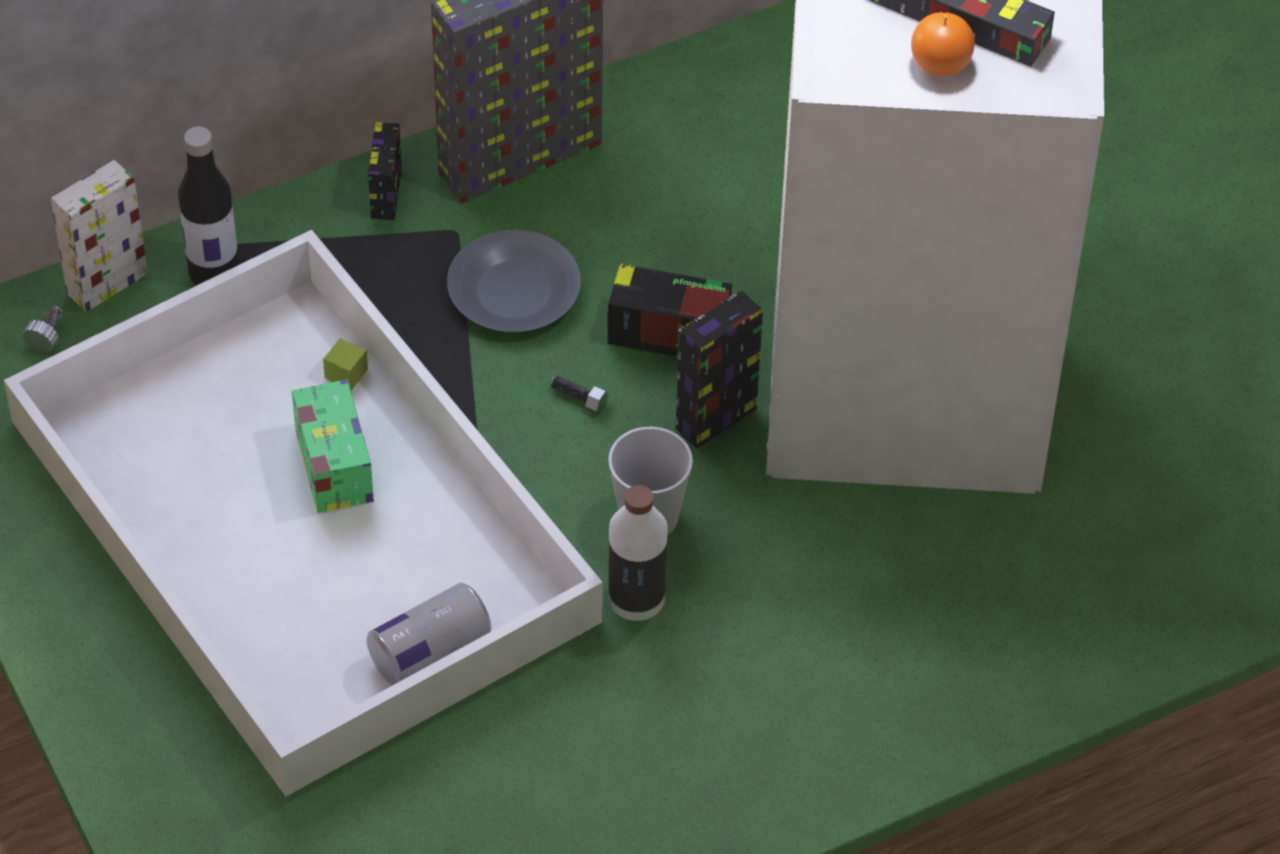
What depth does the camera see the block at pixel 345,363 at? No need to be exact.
Around 4.1 m

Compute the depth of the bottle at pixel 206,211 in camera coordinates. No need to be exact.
Around 4.2 m

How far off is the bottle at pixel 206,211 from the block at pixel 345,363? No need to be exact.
Around 0.2 m

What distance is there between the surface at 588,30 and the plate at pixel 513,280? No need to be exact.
Around 0.3 m

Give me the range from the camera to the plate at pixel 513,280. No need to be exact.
Around 4.3 m

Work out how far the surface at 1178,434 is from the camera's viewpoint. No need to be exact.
Around 4.2 m

